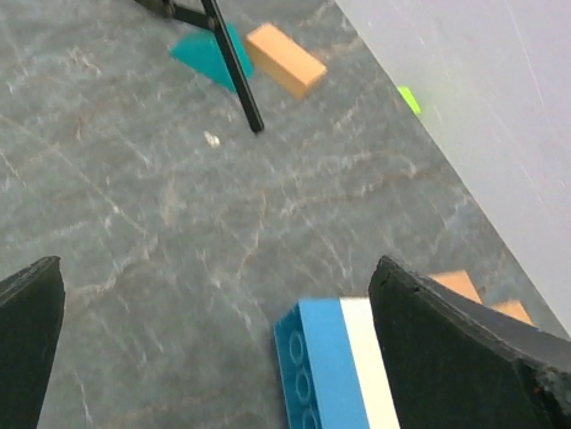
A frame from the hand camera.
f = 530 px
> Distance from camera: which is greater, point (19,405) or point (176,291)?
point (176,291)
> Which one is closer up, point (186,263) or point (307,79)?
point (186,263)
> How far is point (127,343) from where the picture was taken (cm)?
approximately 21.8 cm
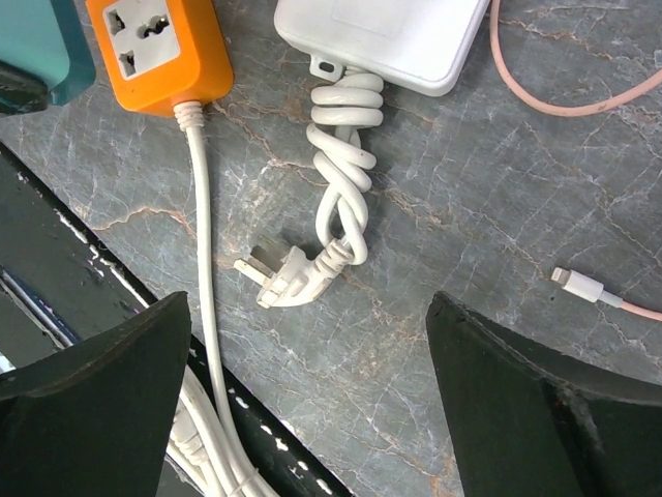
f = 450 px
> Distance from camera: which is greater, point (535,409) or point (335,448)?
point (335,448)
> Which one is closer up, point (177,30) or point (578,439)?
point (578,439)
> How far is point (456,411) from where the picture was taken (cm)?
approximately 12.1 cm
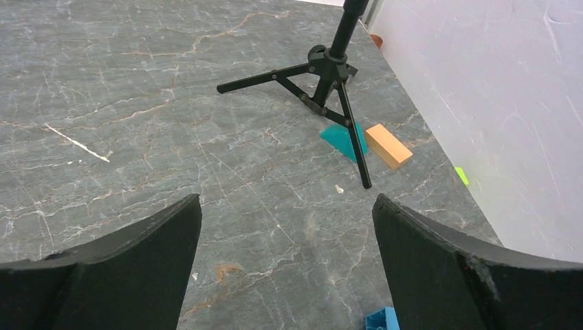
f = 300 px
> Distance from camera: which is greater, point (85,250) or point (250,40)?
point (250,40)
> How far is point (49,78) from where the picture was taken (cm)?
approximately 28.4 cm
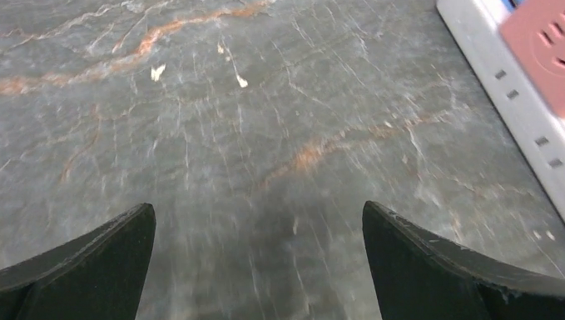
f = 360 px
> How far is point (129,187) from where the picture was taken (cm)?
approximately 17.6 cm
